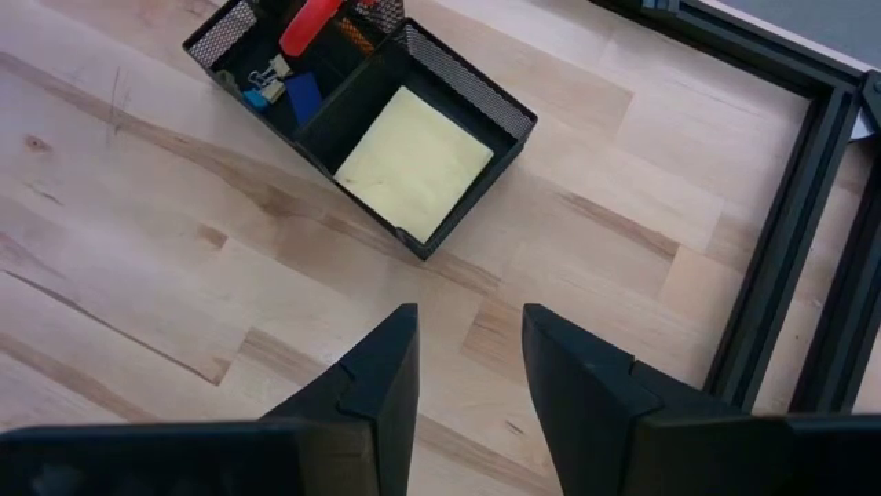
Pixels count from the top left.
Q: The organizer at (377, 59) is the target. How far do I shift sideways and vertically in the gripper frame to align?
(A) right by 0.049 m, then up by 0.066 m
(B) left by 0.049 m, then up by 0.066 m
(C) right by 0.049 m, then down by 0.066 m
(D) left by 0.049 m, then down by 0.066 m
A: B
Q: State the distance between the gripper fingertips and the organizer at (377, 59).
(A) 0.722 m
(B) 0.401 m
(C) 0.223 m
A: C
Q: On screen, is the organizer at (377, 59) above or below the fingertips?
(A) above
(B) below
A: A
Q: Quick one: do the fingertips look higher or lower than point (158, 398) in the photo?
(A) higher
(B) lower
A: A
